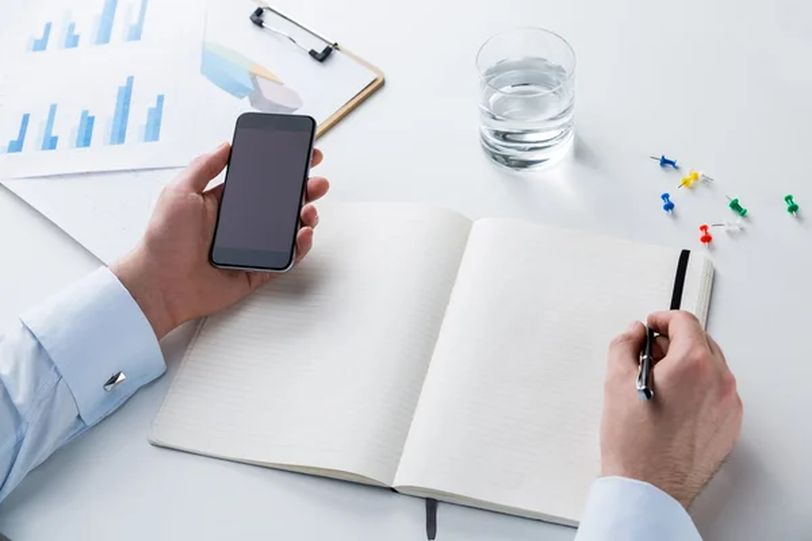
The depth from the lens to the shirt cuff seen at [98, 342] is 109.7 centimeters.
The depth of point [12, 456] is 105.7 centimeters.
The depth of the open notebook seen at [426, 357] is 108.4 centimeters.
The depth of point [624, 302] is 109.0 centimeters.
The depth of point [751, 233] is 113.4 centimeters.
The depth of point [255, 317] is 112.7 centimeters.
